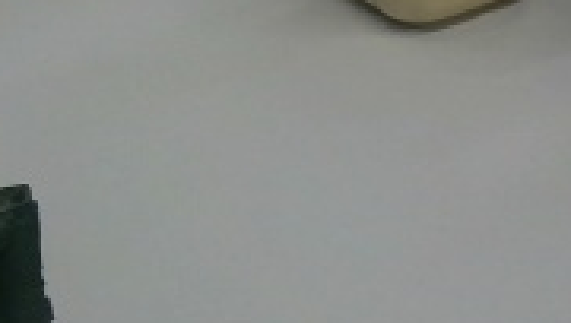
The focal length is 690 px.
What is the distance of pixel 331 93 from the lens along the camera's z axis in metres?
0.276

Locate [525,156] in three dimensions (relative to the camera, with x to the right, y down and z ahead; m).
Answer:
(0.083, -0.002, 0.236)

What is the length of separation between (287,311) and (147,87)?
5.41 inches

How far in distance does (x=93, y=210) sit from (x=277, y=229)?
0.209 feet

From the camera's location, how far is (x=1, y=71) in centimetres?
31.3

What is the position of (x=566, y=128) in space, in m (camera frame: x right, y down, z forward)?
(0.102, -0.012, 0.247)

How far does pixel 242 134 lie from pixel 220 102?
0.025 metres

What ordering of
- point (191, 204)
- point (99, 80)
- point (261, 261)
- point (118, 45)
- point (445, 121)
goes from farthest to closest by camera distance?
point (118, 45)
point (99, 80)
point (445, 121)
point (191, 204)
point (261, 261)

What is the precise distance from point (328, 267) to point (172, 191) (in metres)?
0.065

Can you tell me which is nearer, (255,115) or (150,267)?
(150,267)

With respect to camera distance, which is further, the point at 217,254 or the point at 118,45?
the point at 118,45

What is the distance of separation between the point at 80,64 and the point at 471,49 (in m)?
0.172

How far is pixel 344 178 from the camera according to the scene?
9.23 inches

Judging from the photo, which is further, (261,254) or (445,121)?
(445,121)

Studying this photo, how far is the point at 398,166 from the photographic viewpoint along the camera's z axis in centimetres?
23.7

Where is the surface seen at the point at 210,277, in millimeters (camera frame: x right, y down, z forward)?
(-22, 35, 205)

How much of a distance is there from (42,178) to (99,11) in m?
0.135

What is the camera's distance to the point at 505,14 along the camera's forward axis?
1.039 ft

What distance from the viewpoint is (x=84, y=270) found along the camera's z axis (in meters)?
0.211

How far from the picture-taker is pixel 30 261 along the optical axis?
0.085 metres

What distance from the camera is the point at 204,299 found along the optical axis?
19.7cm

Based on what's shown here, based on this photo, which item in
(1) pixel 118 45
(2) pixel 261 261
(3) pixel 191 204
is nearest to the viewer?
(2) pixel 261 261

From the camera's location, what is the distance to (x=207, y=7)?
1.138 feet
